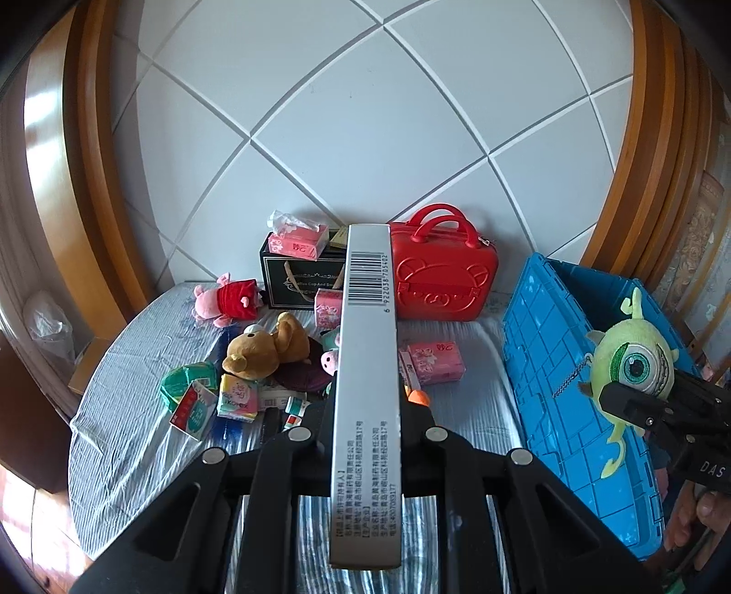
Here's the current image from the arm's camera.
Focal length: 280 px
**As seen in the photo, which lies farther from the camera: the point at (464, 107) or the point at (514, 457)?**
point at (464, 107)

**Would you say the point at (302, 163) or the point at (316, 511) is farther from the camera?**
point at (302, 163)

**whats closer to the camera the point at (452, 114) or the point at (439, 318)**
point at (452, 114)

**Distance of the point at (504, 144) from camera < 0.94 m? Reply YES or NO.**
YES

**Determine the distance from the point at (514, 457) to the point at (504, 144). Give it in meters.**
0.765

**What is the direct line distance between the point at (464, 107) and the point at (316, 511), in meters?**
0.906

